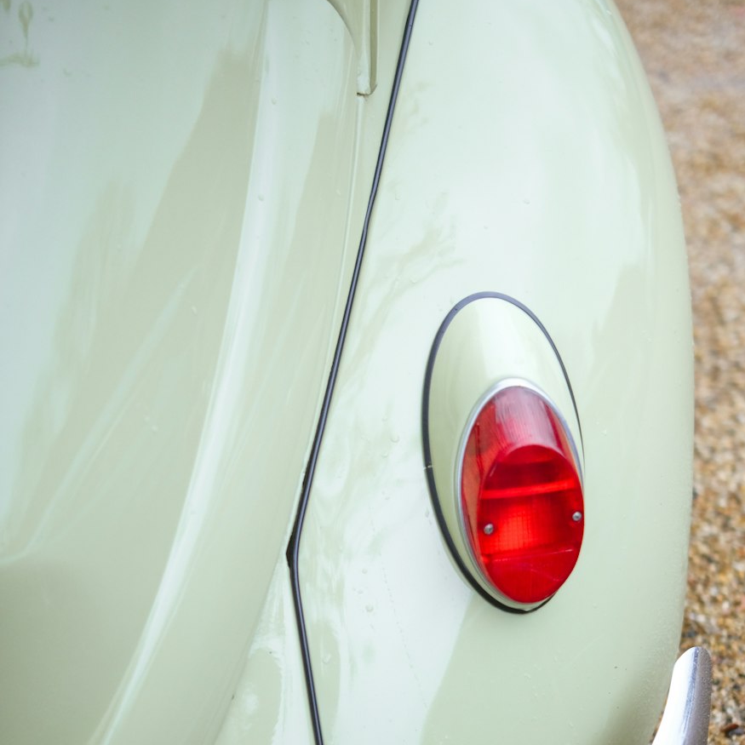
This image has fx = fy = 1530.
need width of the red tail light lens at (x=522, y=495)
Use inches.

3 in

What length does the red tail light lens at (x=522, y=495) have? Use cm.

12 cm

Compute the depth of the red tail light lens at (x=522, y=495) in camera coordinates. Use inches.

33 in

